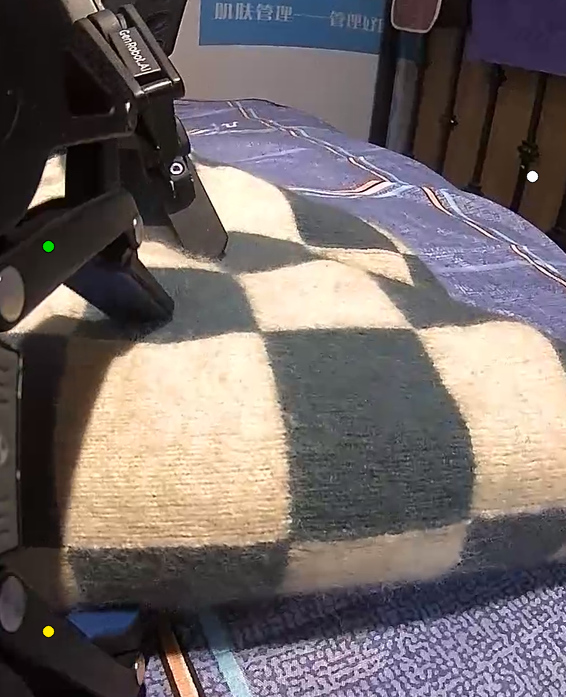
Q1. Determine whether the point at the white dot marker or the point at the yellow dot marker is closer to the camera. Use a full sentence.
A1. Weighing the point at the white dot marker against the point at the yellow dot marker for camera distance, the nearer is the point at the yellow dot marker.

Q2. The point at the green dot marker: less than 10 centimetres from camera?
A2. Yes.

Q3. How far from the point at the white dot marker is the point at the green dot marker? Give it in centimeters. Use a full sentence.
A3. The distance of the point at the green dot marker from the point at the white dot marker is about 99.0 centimetres.

